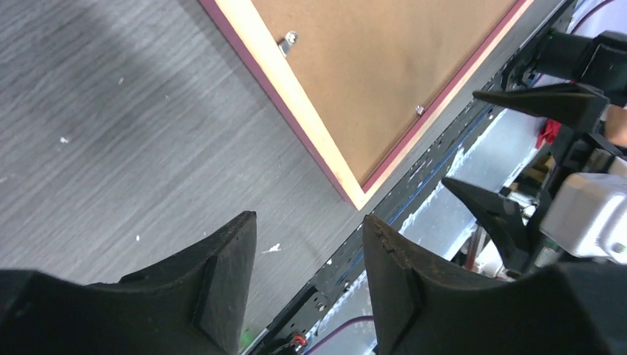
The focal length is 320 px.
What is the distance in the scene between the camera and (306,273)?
36.1 cm

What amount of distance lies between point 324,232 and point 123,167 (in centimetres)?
21.9

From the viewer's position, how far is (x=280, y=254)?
0.306 metres

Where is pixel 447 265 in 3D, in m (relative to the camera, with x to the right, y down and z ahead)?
(0.035, 0.023, 0.084)

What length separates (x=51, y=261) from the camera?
164mm

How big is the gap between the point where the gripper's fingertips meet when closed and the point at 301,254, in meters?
0.192

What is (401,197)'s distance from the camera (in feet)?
1.442

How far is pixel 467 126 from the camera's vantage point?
18.84 inches

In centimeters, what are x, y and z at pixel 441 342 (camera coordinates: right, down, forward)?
(2.5, 3.1, 6.1)

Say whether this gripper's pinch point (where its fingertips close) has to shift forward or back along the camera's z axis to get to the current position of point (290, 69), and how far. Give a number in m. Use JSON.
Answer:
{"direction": "forward", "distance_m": 0.046}

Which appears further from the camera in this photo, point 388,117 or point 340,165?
point 388,117

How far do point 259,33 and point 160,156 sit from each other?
8.6 centimetres

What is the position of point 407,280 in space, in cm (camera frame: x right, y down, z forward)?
(2.3, 2.5, 7.8)

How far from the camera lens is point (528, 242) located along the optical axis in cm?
25.3

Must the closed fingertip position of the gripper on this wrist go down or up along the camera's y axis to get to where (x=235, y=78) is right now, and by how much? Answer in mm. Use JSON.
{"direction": "up", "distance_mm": 76}

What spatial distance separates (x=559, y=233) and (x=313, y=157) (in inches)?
6.73

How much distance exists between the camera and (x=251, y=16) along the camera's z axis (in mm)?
155

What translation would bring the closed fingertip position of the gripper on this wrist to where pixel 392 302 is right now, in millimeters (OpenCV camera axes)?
(26, 18, -57)

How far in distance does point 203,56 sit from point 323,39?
0.260 feet

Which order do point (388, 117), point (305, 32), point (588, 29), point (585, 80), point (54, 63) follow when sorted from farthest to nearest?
point (588, 29)
point (585, 80)
point (388, 117)
point (305, 32)
point (54, 63)

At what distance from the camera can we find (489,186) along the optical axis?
756 millimetres

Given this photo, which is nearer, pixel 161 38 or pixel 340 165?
pixel 161 38

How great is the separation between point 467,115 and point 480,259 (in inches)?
29.91

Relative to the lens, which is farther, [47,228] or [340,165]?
[340,165]

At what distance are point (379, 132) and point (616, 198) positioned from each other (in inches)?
7.00

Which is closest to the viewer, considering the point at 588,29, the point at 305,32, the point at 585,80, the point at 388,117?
the point at 305,32

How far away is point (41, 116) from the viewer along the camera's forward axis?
133 mm
